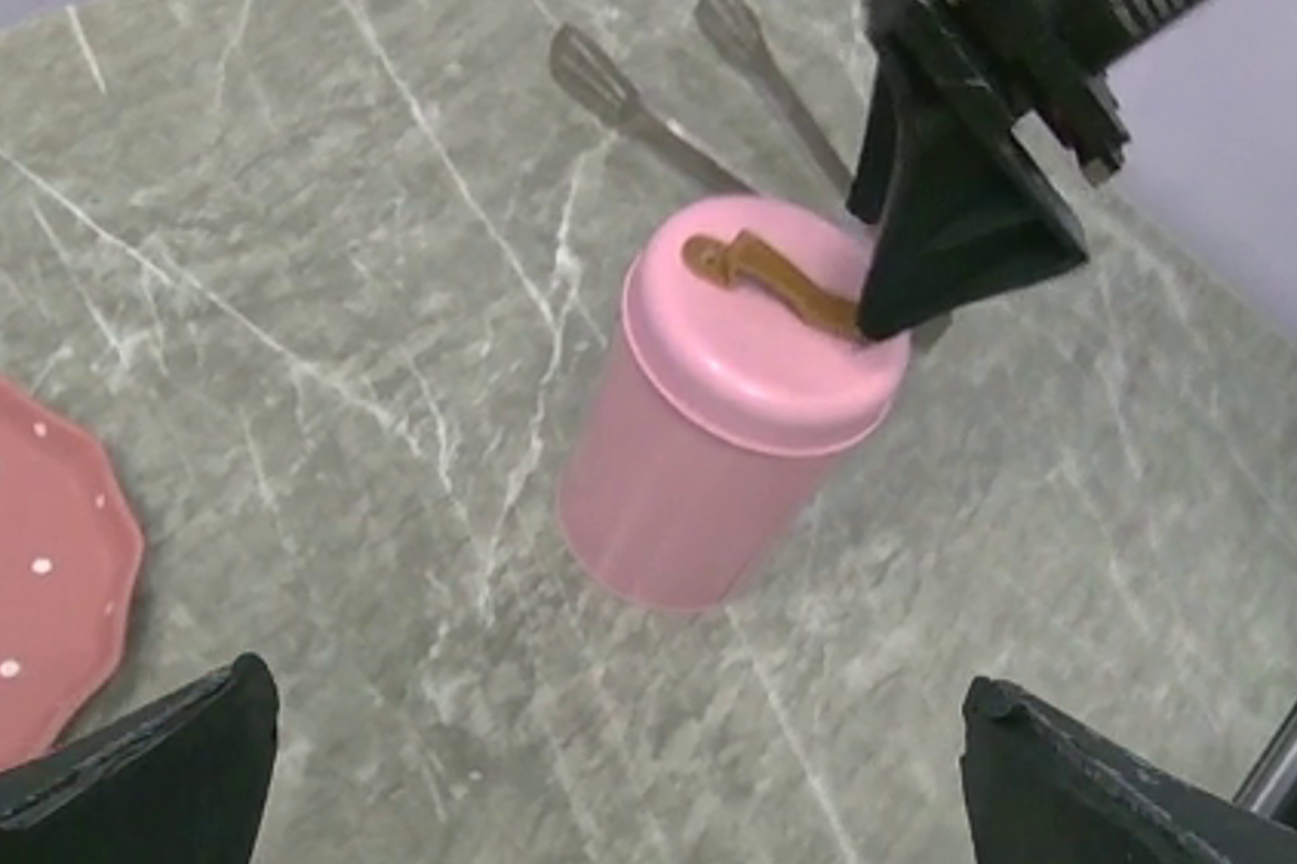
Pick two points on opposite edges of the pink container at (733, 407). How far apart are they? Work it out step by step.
Physical span ~ 18.6 cm
Edge pixels: (671, 610), (804, 210)
Span in pixels = sqrt((804 - 671)**2 + (610 - 210)**2) = 422 px
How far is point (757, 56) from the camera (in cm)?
75.6
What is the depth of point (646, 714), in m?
0.527
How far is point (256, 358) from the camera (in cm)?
55.6
